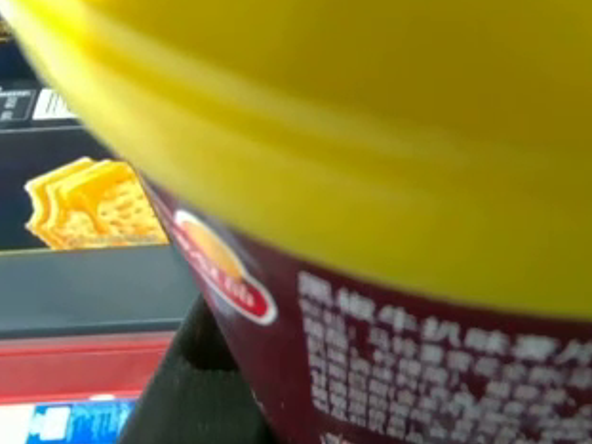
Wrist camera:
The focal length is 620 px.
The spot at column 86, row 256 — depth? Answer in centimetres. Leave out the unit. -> 38.5
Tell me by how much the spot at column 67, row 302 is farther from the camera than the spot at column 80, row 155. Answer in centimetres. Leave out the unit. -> 5.1
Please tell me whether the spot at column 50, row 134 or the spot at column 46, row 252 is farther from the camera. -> spot at column 46, row 252
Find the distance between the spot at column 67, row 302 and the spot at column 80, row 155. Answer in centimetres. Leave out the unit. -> 9.6
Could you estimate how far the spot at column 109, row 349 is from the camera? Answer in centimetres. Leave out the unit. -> 35.8
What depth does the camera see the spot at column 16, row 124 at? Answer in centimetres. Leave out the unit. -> 30.4
